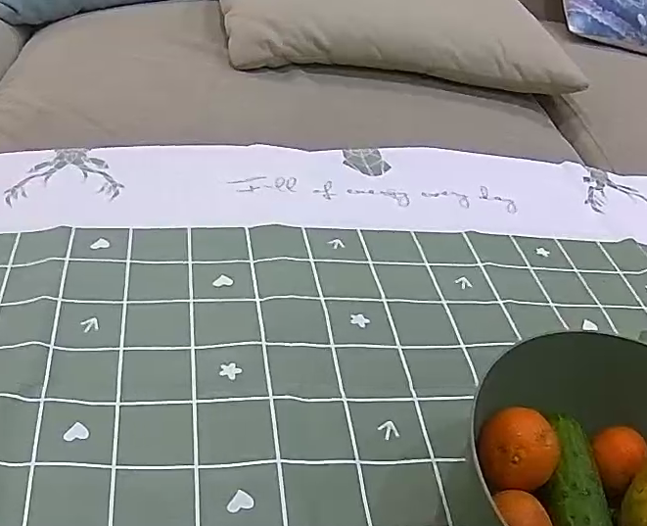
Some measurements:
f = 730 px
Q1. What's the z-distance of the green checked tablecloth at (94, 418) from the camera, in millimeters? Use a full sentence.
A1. The z-distance from the camera to the green checked tablecloth at (94, 418) is 409 millimeters.

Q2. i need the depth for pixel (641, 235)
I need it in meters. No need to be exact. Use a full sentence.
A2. Along the camera's viewing axis, pixel (641, 235) is 0.68 meters out.

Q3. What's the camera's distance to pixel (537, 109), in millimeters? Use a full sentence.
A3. The camera sees pixel (537, 109) at a depth of 915 millimeters.

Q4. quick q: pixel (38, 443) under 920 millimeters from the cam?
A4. yes

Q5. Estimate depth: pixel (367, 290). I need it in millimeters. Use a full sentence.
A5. The range from the camera to pixel (367, 290) is 542 millimeters.

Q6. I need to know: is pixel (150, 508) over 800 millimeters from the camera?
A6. no

